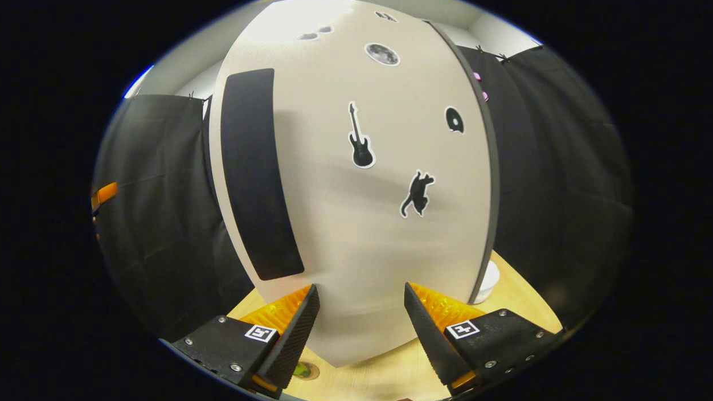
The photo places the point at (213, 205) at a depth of 852 mm.
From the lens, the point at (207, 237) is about 774 mm away.
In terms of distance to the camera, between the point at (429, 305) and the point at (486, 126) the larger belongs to the point at (486, 126).
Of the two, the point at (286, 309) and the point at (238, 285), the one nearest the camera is the point at (286, 309).
